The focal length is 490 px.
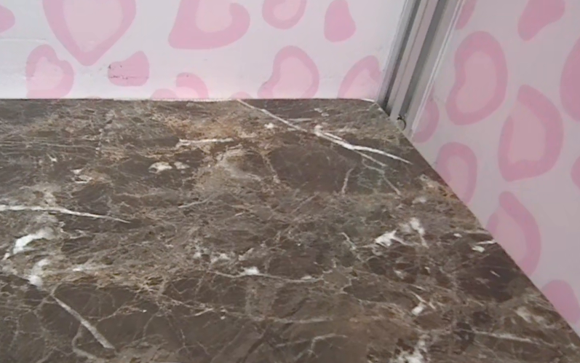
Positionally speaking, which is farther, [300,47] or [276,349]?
[300,47]

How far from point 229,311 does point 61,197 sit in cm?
13.2

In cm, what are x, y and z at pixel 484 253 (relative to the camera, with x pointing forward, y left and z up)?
(32.7, -11.8, -4.4)

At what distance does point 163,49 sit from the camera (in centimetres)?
43.4

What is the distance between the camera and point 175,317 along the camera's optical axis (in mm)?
236

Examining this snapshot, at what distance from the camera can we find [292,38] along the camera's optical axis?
0.469 meters

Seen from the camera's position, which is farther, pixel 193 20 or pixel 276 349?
pixel 193 20

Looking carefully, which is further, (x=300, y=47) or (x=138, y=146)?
(x=300, y=47)

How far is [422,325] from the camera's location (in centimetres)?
26.6

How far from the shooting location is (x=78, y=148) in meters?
0.336

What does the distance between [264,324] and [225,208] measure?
0.093m

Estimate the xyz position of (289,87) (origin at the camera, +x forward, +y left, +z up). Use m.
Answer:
(0.492, 0.005, 0.082)

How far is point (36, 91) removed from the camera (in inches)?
16.05

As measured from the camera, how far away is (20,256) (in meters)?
0.246

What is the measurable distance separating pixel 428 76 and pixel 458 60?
31 mm

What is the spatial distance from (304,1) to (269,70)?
6.2 centimetres

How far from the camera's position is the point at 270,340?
23.7 centimetres

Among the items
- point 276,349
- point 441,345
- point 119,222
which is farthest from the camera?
point 119,222

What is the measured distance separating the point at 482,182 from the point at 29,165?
1.183 ft

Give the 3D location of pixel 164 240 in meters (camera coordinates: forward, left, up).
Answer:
(0.279, 0.075, -0.033)

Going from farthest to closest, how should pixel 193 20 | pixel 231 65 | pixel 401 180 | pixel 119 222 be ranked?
pixel 231 65
pixel 193 20
pixel 401 180
pixel 119 222

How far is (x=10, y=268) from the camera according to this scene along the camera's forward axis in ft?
0.779

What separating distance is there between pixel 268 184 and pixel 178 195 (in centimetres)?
6.4
